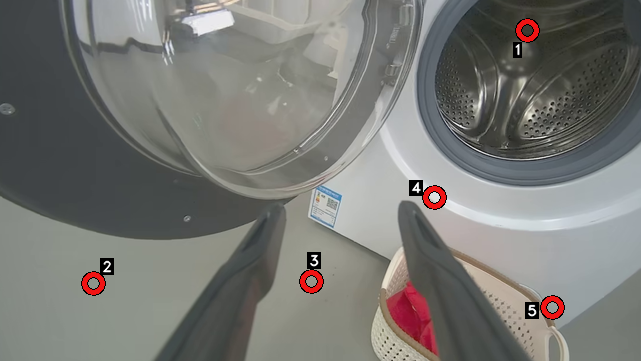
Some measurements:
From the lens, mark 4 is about 0.558 m away.
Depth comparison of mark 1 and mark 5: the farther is mark 1.
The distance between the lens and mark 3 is 0.608 m.
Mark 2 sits 0.516 m from the camera.
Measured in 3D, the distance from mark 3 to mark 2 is 0.396 m.
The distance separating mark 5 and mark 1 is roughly 0.596 m.
